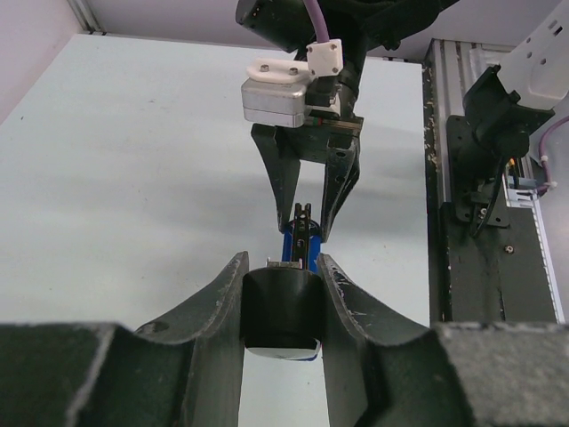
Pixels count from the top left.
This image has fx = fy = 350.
pixel (265, 105) distance from lens:
0.230 m
distance camera to pixel (429, 213):
0.491 m
pixel (289, 41)-to-pixel (203, 42) depth gap:
0.463 m
more distant of pixel (494, 249) / pixel (545, 127):
pixel (545, 127)
range to pixel (26, 70):
0.621 m
